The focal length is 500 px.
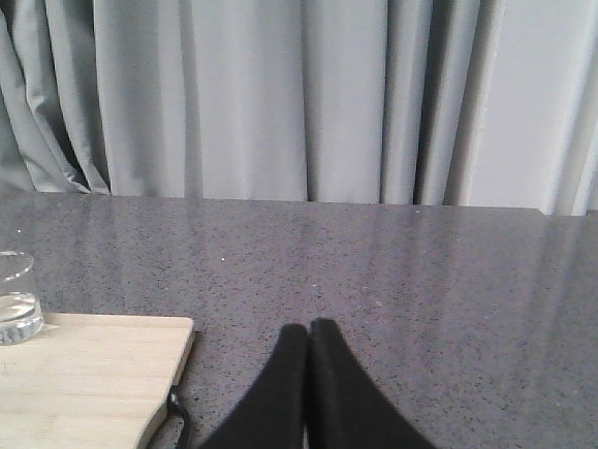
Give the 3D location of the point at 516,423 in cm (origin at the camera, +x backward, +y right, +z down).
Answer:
(-37.3, 16.1, 14.7)

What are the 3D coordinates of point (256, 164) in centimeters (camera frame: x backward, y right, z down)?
(-74.5, -6.2, -8.8)

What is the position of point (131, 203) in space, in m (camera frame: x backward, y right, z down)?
(-0.740, -0.241, -0.030)

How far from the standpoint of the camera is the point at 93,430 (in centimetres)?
33.6

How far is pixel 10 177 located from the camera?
2.494 feet

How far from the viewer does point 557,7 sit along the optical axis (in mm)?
648

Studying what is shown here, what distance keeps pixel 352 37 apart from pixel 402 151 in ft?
0.57

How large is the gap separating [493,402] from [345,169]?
43.2 cm

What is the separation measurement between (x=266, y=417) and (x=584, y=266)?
2.069ft

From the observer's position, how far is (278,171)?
2.456 feet

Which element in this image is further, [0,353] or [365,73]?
[365,73]

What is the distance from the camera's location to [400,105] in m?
0.70

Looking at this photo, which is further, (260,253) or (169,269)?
(260,253)

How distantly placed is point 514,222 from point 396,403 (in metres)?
0.43

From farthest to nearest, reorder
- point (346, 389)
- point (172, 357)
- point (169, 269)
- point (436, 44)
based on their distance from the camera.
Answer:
1. point (436, 44)
2. point (169, 269)
3. point (172, 357)
4. point (346, 389)

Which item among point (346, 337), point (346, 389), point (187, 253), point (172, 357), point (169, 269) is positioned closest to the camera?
point (346, 389)

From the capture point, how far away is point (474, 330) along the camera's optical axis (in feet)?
1.57

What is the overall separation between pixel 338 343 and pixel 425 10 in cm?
63.9

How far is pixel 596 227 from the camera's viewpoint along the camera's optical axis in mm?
710

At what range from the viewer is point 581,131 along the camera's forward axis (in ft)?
2.31

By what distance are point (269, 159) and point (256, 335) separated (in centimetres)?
34.1

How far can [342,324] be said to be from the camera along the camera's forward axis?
48.0 centimetres
